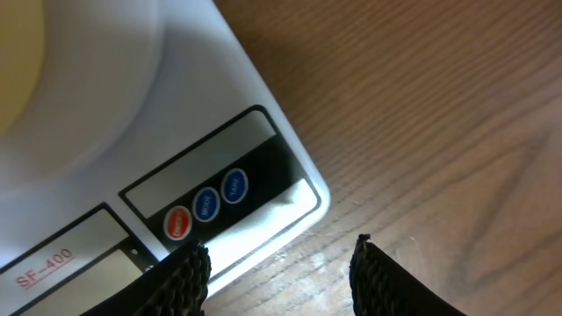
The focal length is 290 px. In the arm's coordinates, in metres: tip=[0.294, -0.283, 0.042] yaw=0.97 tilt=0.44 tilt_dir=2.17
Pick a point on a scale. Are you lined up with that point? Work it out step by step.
Scale: at (205, 175)
Going straight down, the gripper lands at: (269, 230)
Gap right in the picture ≈ -0.027 m
Gap up in the picture ≈ 0.025 m
Picture right, in the arm's axes = (cos(yaw), sin(yaw)) = (cos(0.97), sin(0.97)) = (0.565, 0.825)
Picture up, in the arm's axes = (-sin(yaw), cos(yaw)) = (-0.825, 0.565)
Move = gap right × picture right + gap up × picture up = -0.027 × (0.565, 0.825) + 0.025 × (-0.825, 0.565) = (-0.036, -0.008) m
Target = tip + move = (0.294, -0.283) + (-0.036, -0.008) = (0.258, -0.291) m
Length of the move = √((-0.036)² + (-0.008)²) = 0.037 m
Lined up (within 0.02 m)? 0.037 ≥ 0.02, so no
